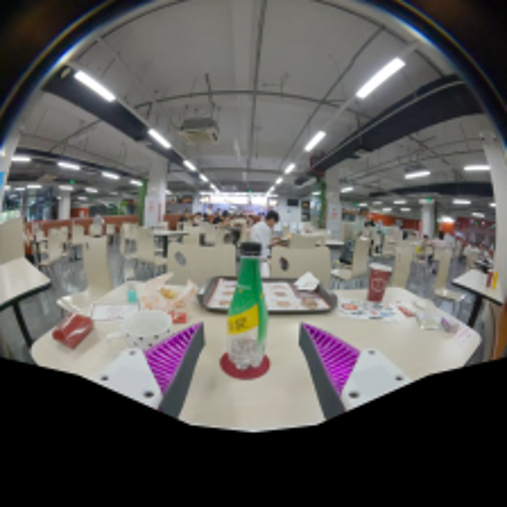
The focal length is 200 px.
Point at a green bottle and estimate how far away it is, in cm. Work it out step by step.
Location: (245, 322)
Edge pixels: (231, 305), (265, 305)
Size in the image = 265 - 231 = 34 px
Physical size ≈ 4.7 cm
Depth = focal length * physical size / size in the image = 200 * 4.7 / 34 = 27.6 cm
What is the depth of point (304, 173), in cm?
683.3
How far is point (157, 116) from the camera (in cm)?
343.1
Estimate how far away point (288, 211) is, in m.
7.304
